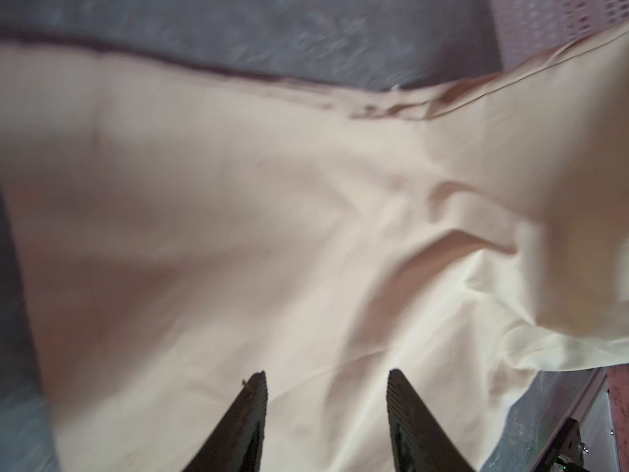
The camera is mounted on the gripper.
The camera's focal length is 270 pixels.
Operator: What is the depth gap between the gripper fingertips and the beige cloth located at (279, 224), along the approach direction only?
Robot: 89 mm
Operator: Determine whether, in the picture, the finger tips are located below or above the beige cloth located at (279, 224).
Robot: Below
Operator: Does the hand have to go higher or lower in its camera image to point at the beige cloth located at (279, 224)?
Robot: Up
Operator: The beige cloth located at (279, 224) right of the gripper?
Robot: Nope
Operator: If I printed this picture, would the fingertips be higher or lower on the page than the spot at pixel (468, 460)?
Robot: Higher
